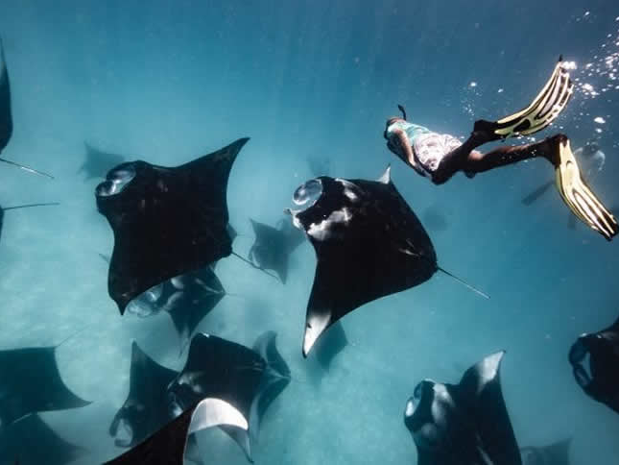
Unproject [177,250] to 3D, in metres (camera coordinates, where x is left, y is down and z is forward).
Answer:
(1.76, 0.24, 4.55)

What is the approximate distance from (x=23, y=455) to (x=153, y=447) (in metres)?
7.07

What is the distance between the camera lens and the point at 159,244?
4.52 m

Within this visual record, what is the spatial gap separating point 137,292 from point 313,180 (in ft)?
8.25

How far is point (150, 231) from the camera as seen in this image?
4566 millimetres

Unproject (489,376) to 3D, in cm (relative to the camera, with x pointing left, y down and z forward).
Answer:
(-278, 221, 513)

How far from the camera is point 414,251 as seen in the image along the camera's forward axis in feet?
12.6

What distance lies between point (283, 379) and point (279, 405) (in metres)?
3.45

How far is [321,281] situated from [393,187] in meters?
2.18

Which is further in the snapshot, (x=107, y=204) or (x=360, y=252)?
(x=107, y=204)

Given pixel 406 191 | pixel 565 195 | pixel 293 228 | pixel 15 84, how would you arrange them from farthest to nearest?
pixel 406 191, pixel 15 84, pixel 293 228, pixel 565 195

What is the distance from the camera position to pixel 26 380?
19.9 feet

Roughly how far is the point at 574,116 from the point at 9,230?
106 ft

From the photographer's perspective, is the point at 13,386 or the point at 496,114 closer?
the point at 13,386

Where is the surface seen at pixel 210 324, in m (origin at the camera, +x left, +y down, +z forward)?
(3.15, 2.93, 10.86)

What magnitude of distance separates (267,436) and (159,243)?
6.72 meters

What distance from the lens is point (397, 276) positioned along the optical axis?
3.71 meters

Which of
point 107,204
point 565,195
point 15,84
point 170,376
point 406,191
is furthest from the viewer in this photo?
point 406,191

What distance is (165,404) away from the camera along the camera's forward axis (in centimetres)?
516

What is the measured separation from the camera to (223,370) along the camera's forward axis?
5.36 m

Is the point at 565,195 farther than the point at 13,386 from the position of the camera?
No

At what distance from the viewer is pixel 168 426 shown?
1.60 m

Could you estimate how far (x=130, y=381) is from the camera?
5677 millimetres
